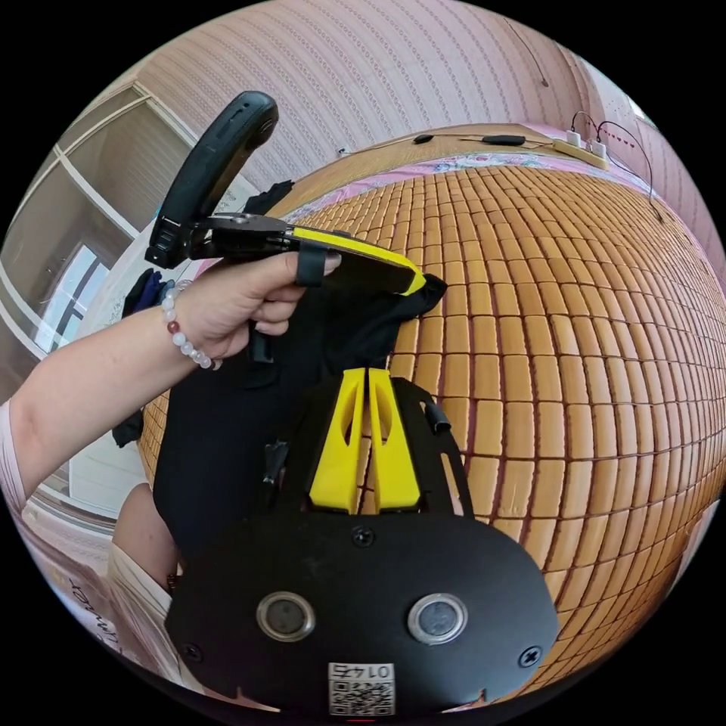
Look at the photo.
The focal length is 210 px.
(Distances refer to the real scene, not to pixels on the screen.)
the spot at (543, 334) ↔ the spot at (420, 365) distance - 11.9cm
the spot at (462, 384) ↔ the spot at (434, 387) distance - 2.4cm
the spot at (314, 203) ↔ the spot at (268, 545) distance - 85.7cm
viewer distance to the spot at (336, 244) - 13.7cm
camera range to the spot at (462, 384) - 16.6cm
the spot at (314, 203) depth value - 59.9cm
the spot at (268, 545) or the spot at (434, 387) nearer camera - The spot at (268, 545)
